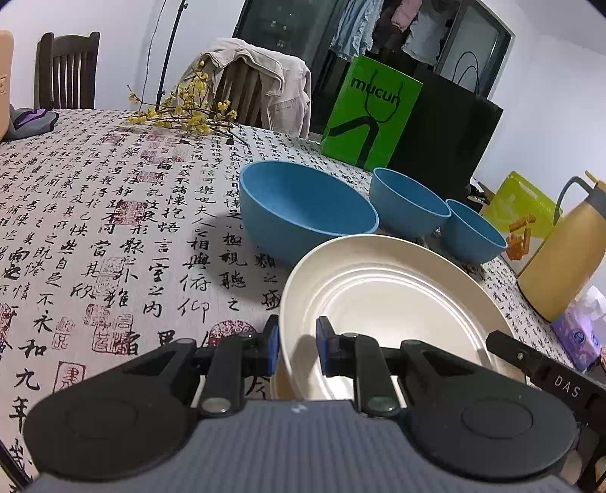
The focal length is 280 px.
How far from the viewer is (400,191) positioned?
0.512 m

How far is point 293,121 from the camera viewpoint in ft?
4.065

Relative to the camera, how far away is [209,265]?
266 millimetres

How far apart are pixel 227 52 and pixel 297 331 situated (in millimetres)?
1282

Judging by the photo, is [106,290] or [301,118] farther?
[301,118]

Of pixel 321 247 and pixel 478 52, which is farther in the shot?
pixel 478 52

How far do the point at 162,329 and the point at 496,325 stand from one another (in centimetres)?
27.7

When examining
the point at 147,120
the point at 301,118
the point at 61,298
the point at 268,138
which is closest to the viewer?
the point at 61,298

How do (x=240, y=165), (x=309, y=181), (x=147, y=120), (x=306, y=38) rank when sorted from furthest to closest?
(x=306, y=38) → (x=147, y=120) → (x=240, y=165) → (x=309, y=181)

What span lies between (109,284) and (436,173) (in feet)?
2.564

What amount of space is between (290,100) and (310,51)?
39.04 inches

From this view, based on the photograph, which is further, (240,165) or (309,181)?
(240,165)

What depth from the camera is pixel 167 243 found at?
0.269m

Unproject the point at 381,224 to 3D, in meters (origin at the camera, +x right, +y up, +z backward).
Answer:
(0.137, 0.047, -0.464)

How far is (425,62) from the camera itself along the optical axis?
7.870ft

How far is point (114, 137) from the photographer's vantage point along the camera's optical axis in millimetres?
427

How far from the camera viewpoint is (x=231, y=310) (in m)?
0.234

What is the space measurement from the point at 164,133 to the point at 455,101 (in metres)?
0.722

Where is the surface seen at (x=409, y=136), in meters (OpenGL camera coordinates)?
(0.307, 0.326, -0.709)

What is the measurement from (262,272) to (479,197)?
2.764m

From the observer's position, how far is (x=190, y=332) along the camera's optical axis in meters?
0.203

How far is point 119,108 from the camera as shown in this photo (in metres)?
1.318

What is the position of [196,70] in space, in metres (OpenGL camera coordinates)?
(-0.452, 0.794, -0.992)
